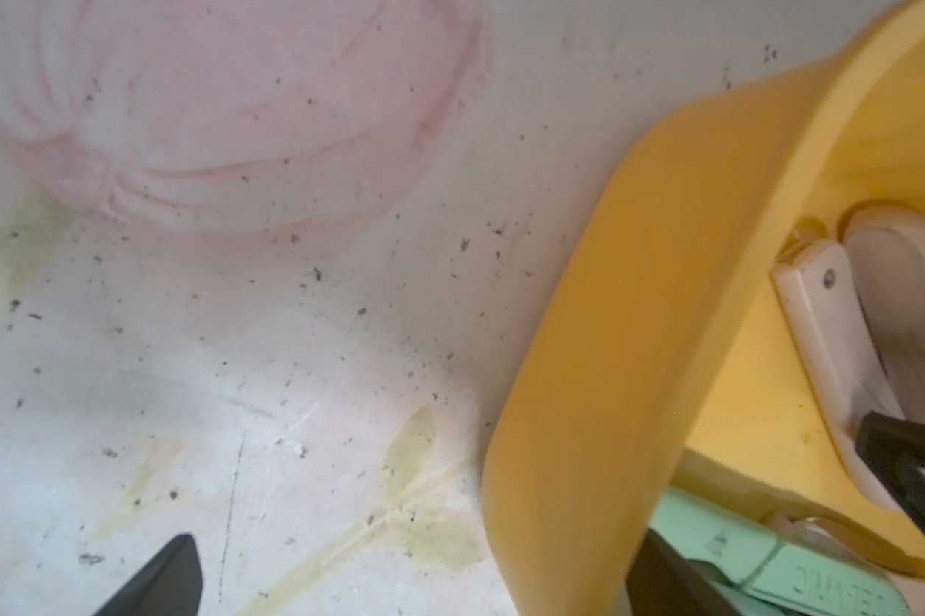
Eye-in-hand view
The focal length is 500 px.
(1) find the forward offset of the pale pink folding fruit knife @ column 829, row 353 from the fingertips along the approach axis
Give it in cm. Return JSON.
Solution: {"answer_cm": 6.0}
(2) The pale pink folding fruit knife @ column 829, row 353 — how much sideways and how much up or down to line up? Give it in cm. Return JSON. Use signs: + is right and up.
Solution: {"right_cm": 12.3, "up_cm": 0.3}
